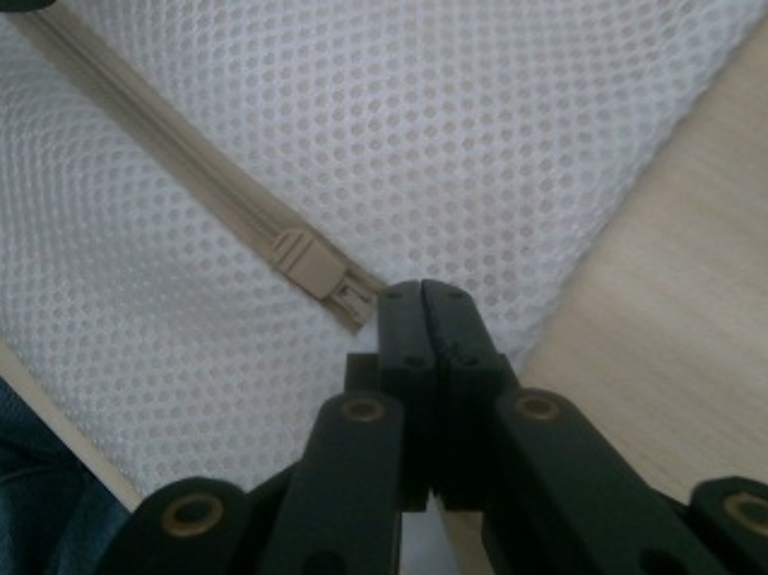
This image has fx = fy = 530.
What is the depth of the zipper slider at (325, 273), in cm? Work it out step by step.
Actual span ≈ 1.0 cm
Opposite edges: (310, 293), (339, 257)
Apparent span = √((339 - 310)² + (293 - 257)²) = 46 px
Depth = focal length · actual span / apparent span = 530 · 1.0 / 46 = 11.5 cm
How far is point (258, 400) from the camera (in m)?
0.12
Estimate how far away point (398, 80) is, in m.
0.12
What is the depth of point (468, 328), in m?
0.08
